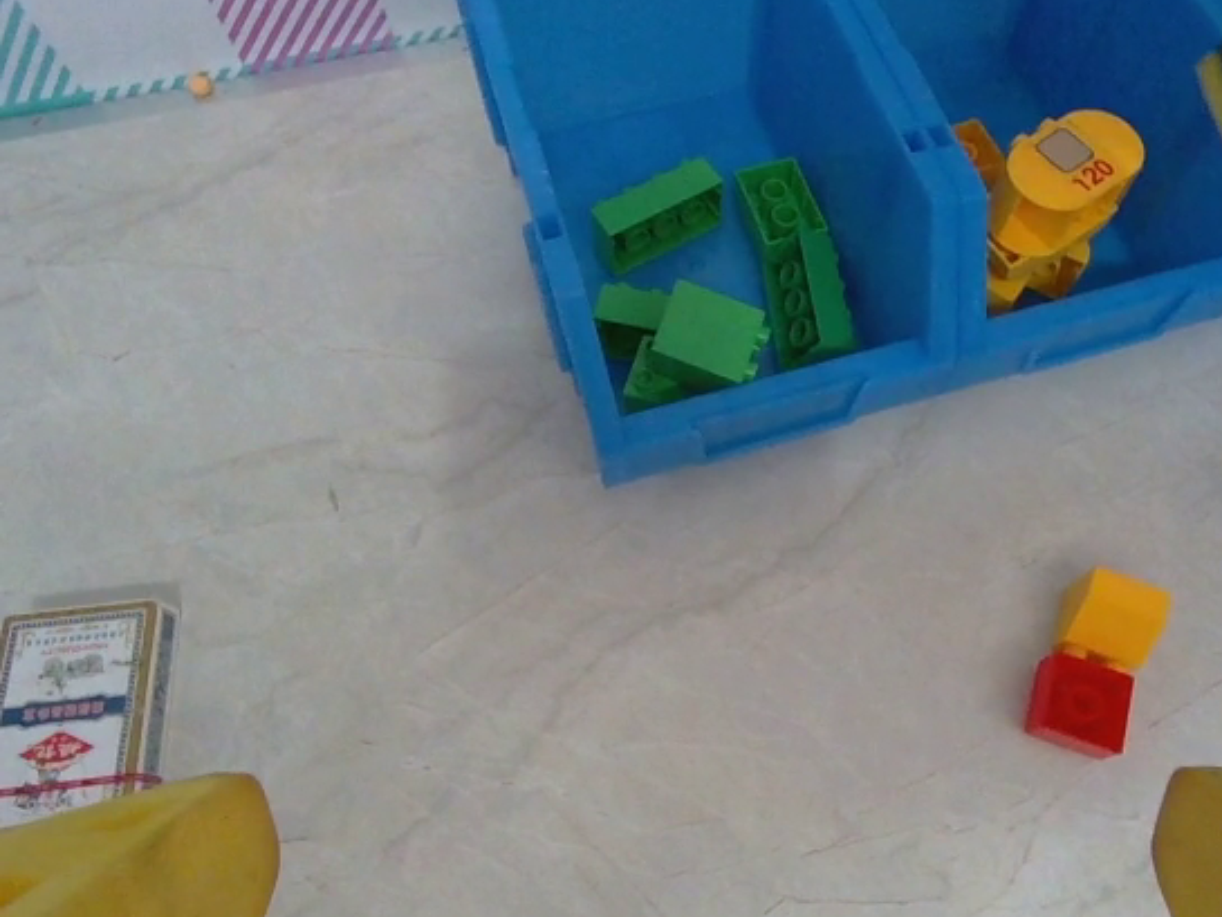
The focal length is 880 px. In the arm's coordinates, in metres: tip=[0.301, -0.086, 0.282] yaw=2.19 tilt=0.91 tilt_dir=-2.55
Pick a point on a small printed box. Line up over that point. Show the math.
Small printed box: pixel (81, 669)
Where the gripper would land: (686, 893)
Offset right in the picture ≈ -0.237 m
Offset up in the picture ≈ 0.079 m
Picture right, in the arm's axes = (cos(yaw), sin(yaw)) = (cos(2.19), sin(2.19)) = (-0.580, 0.814)
Picture up, in the arm's axes = (-sin(yaw), cos(yaw)) = (-0.814, -0.580)
Move = offset right × picture right + offset up × picture up = -0.237 × (-0.580, 0.814) + 0.079 × (-0.814, -0.580) = (0.073, -0.239) m
Goal = tip + move = (0.301, -0.086) + (0.073, -0.239) = (0.374, -0.325) m
Distance to move = √(0.073² + (-0.239)²) = 0.250 m
Lined up to begin with (within 0.02 m)? 0.250 ≥ 0.02, so no
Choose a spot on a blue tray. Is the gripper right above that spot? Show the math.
Blue tray: pixel (624, 59)
Where the gripper would land: (686, 893)
Offset right in the picture ≈ -0.034 m
Offset up in the picture ≈ 0.375 m
Picture right, in the arm's axes = (cos(yaw), sin(yaw)) = (cos(2.19), sin(2.19)) = (-0.580, 0.814)
Picture up, in the arm's axes = (-sin(yaw), cos(yaw)) = (-0.814, -0.580)
Move = offset right × picture right + offset up × picture up = -0.034 × (-0.580, 0.814) + 0.375 × (-0.814, -0.580) = (-0.286, -0.245) m
Goal = tip + move = (0.301, -0.086) + (-0.286, -0.245) = (0.015, -0.331) m
Distance to move = √((-0.286)² + (-0.245)²) = 0.377 m
Lined up (within 0.02 m)? 0.377 ≥ 0.02, so no
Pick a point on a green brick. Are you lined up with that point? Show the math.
Green brick: pixel (676, 205)
Where the gripper would land: (686, 893)
Offset right in the picture ≈ -0.007 m
Offset up in the picture ≈ 0.294 m
Picture right, in the arm's axes = (cos(yaw), sin(yaw)) = (cos(2.19), sin(2.19)) = (-0.580, 0.814)
Picture up, in the arm's axes = (-sin(yaw), cos(yaw)) = (-0.814, -0.580)
Move = offset right × picture right + offset up × picture up = -0.007 × (-0.580, 0.814) + 0.294 × (-0.814, -0.580) = (-0.235, -0.176) m
Goal = tip + move = (0.301, -0.086) + (-0.235, -0.176) = (0.066, -0.262) m
Distance to move = √((-0.235)² + (-0.176)²) = 0.294 m
Lined up (within 0.02 m)? 0.294 ≥ 0.02, so no
